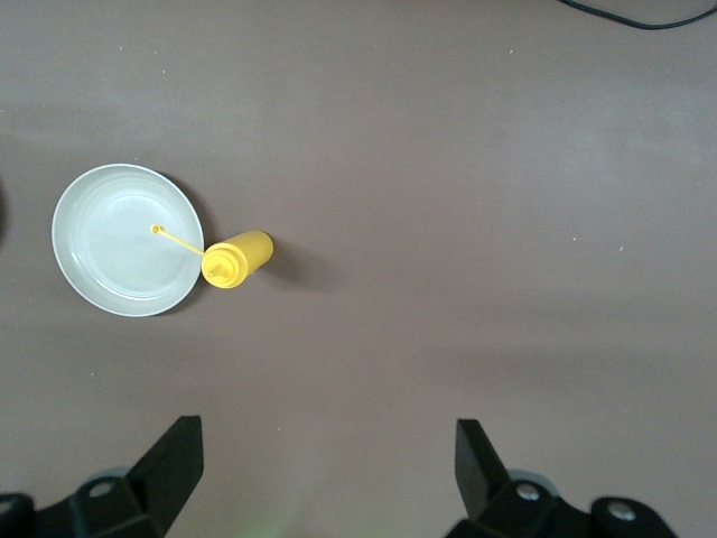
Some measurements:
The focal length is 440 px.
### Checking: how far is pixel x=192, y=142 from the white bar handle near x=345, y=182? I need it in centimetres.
no white bar handle visible

### What's the distance from my viewpoint to pixel x=445, y=124? I need it in centimetres.
54.1 cm

### Can you tell if pixel x=174, y=475 is closer to the camera than pixel x=431, y=99?
yes

### Point to the mustard bottle, then give the depth in centimetres.
x=238, y=259, 43.0 cm

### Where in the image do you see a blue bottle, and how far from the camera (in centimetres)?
no blue bottle in this image

